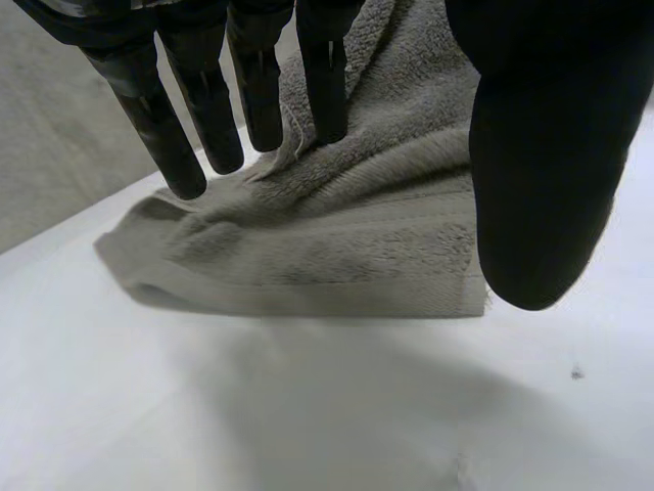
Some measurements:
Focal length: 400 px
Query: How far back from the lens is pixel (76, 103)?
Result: 0.588 metres.
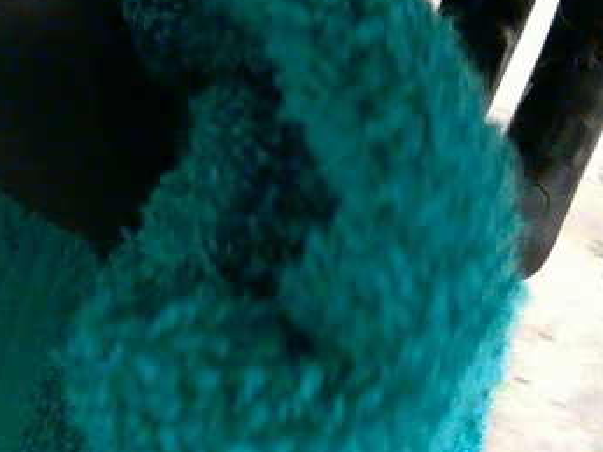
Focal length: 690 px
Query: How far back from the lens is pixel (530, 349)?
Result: 0.477 metres.
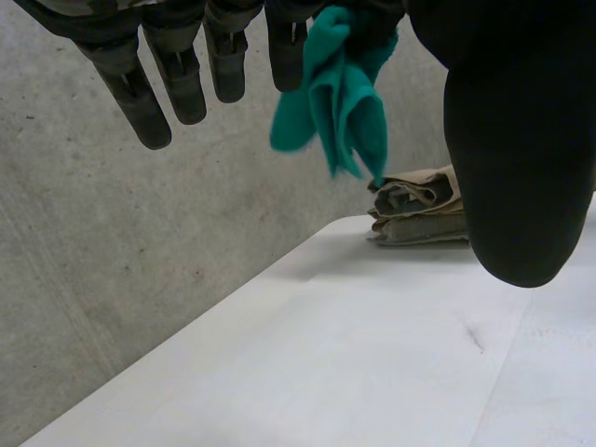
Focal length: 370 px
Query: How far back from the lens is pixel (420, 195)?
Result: 0.618 metres.
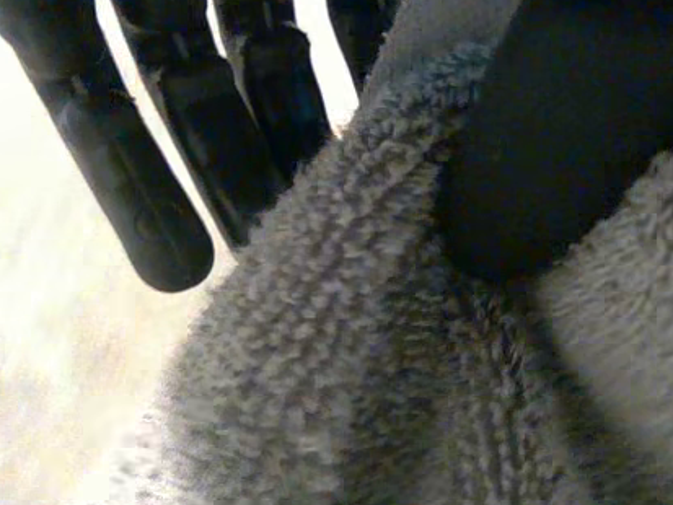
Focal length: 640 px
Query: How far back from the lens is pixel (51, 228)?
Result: 0.504 metres.
